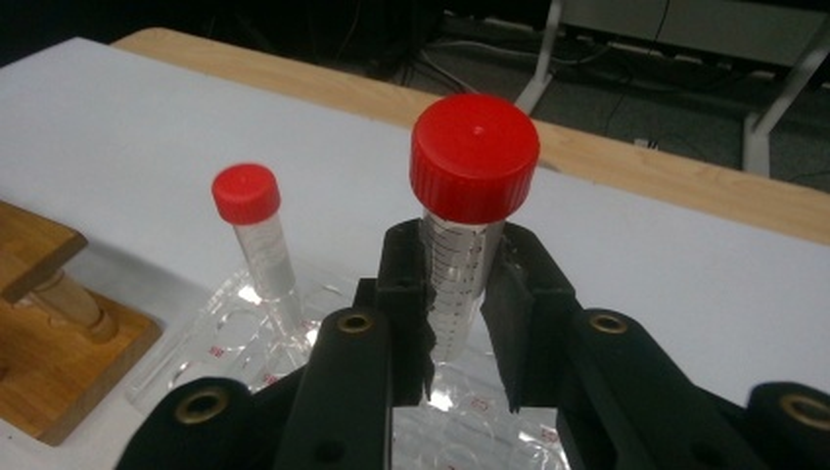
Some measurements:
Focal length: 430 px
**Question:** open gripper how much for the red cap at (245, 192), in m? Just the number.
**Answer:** 0.020

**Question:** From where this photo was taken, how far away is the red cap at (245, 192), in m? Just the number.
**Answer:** 0.137

